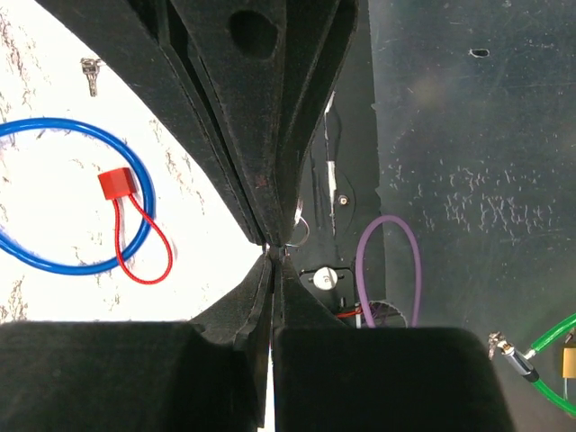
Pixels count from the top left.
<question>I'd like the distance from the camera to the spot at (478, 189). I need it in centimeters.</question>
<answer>45.0 centimeters</answer>
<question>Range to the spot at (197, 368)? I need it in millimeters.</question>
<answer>46 millimeters</answer>
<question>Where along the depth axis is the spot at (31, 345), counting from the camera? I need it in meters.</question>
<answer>0.033 meters</answer>
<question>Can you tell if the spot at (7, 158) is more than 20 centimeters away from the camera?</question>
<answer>yes</answer>
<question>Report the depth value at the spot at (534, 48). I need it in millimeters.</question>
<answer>433 millimeters</answer>
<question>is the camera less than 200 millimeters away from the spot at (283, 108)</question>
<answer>yes</answer>
